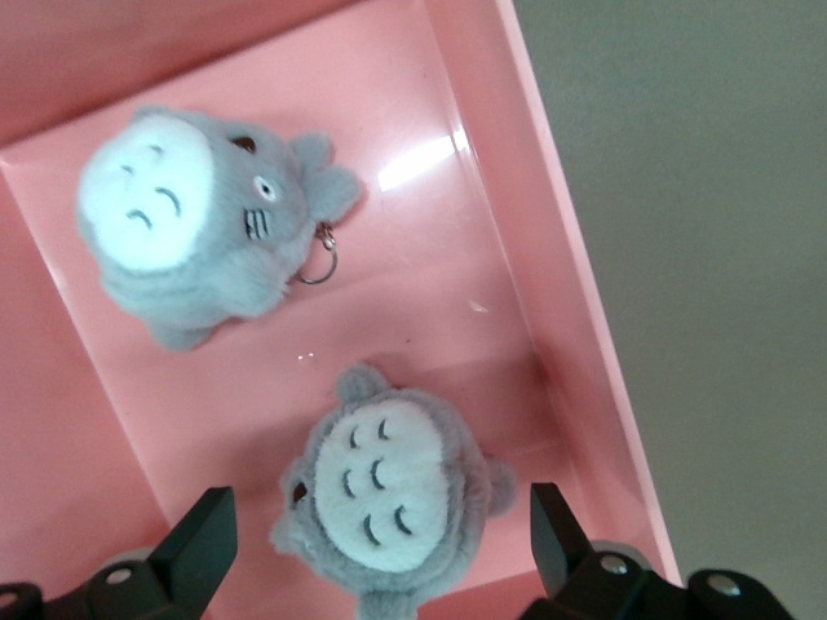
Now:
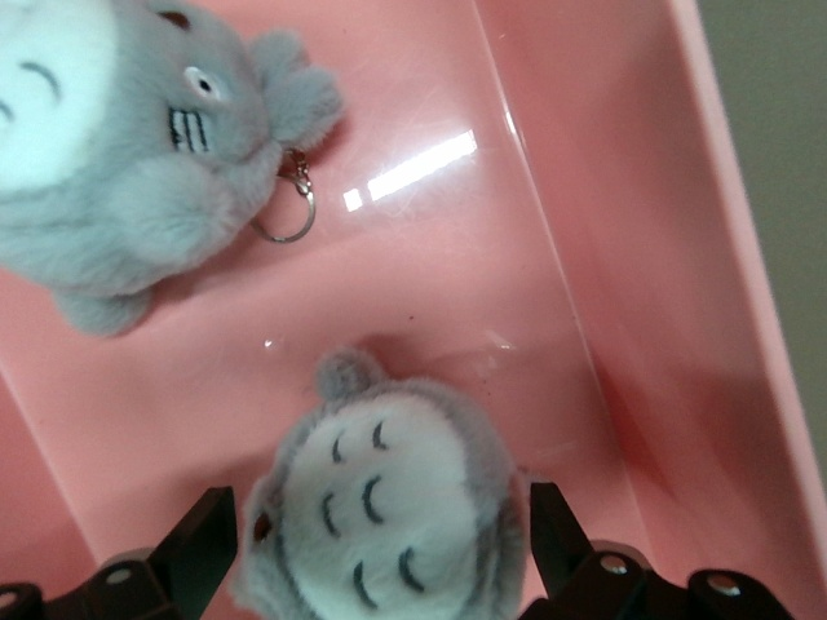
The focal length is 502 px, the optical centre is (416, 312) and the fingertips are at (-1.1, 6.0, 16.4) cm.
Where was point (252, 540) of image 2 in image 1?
[292, 501]
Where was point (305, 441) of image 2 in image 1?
[330, 432]
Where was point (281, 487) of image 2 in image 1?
[313, 465]
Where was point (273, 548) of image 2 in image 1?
[308, 505]
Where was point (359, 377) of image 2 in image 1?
[369, 387]
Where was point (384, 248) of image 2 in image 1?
[387, 289]
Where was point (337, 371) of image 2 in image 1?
[353, 382]
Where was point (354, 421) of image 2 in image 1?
[365, 419]
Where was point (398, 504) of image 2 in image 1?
[395, 477]
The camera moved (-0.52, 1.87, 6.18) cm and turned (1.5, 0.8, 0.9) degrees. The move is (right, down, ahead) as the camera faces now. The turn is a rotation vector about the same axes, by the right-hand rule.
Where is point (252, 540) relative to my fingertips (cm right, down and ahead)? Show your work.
Same point in image 1: (292, 501)
Lens distortion: small
With the camera's turn undone = (292, 501) rotated by (-1.5, -0.8, -0.9) degrees = (286, 519)
Shift in x = 286 - 252 = 34 px
Pixels from centre = 286 - 416 = -130 px
Depth = (focal length · move right - pixels from centre · move ahead) / shift = (502 · (-0.52) - (-130) · 6.18) / 34 = (-261.04 - (-803.4)) / 34 = 542.36 / 34 = 16.0 cm
Right of the camera = (x - centre x) · depth / focal length = (252 - 416) · 16.0 / 502 = -5.2 cm
Down from the camera = (y - centre y) · depth / focal length = (540 - 312) · 16.0 / 502 = 7.3 cm
From the fingertips = (right, down, depth) - fingertips = (-5.2, 7.3, 16.0) - (-1.1, 6.0, 16.4) = (-4.1, 1.3, -0.4) cm
Between the fingers? maybe
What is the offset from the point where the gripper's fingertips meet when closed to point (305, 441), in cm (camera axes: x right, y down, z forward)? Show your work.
Same point in image 1: (330, 432)
Lens distortion: small
With the camera's turn undone = (330, 432) rotated by (-1.5, -0.8, -0.9) degrees = (324, 448)
Shift in x = 324 - 305 = 19 px
Pixels from centre = 324 - 416 = -92 px
Depth = (focal length · move right - pixels from centre · move ahead) / shift = (502 · (-0.52) - (-92) · 6.18) / 19 = (-261.04 - (-568.56)) / 19 = 307.52 / 19 = 16.2 cm
Right of the camera = (x - centre x) · depth / focal length = (305 - 416) · 16.2 / 502 = -3.6 cm
Down from the camera = (y - centre y) · depth / focal length = (441 - 312) · 16.2 / 502 = 4.2 cm
From the fingertips = (right, down, depth) - fingertips = (-3.6, 4.2, 16.2) - (-1.1, 6.0, 16.4) = (-2.5, -1.8, -0.2) cm
Between the fingers? no
